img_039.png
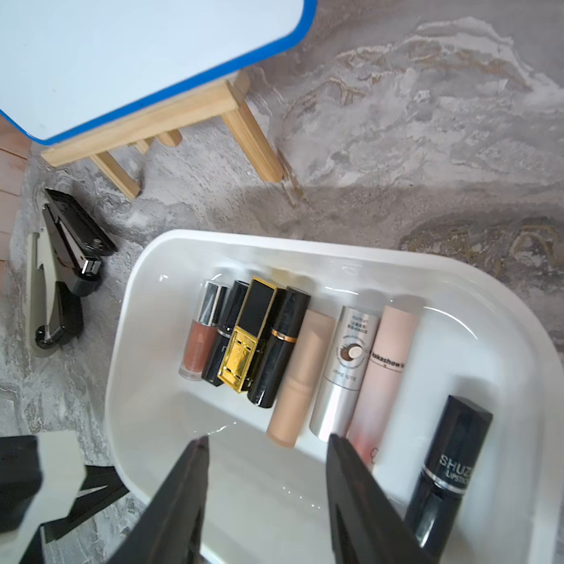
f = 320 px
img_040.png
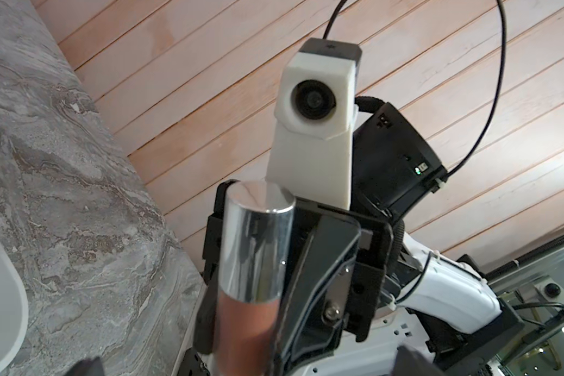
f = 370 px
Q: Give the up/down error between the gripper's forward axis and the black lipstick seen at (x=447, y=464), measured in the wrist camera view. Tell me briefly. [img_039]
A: That's 5.6 cm down, gripper frame.
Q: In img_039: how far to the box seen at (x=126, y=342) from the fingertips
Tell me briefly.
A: approx 17.3 cm
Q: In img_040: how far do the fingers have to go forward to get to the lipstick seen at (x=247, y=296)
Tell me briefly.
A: 2.7 cm in the pointing direction.
